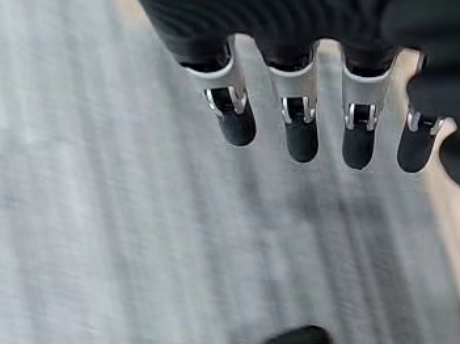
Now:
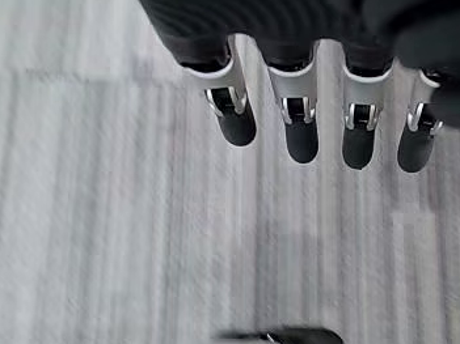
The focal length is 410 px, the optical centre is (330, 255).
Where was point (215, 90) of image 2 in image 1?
on the gripper
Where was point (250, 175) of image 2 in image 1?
[103, 233]
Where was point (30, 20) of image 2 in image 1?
out of view
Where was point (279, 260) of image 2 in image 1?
[153, 315]
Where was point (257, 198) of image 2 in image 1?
[114, 254]
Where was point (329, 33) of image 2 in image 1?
on the gripper
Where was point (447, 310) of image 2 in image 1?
[344, 321]
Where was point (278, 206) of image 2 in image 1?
[139, 256]
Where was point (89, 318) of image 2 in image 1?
out of view
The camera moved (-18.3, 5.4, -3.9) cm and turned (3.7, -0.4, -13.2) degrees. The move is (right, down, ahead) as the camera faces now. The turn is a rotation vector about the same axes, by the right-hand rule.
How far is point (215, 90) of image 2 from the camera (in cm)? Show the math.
Same point in image 1: it moves with the camera, so can't triangulate
Depth ~ 15.3 cm
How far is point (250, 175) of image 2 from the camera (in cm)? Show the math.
Same point in image 1: (103, 233)
Lens distortion: small
Corrected for the turn = (103, 233) rotated by (-3.7, 0.4, 13.2) degrees = (116, 209)
Disparity in x = 116 - 250 = -134 px
Pixels from centre = 116 - 330 = -214 px
Depth = (focal length * move right - pixels from centre * move ahead) / disparity = (410 * (-18.3) - (-214) * (-3.9)) / (-134) = (-7503 - 834.6) / (-134) = -8337.6 / (-134) = 62.2 cm
